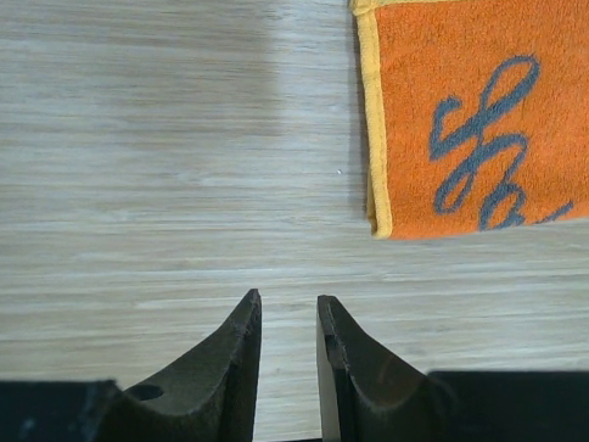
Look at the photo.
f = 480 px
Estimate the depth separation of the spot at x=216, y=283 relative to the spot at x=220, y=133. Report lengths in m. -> approx. 0.037 metres
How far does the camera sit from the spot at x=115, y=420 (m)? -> approx. 0.034 metres
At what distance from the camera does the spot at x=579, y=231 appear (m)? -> approx. 0.256 metres
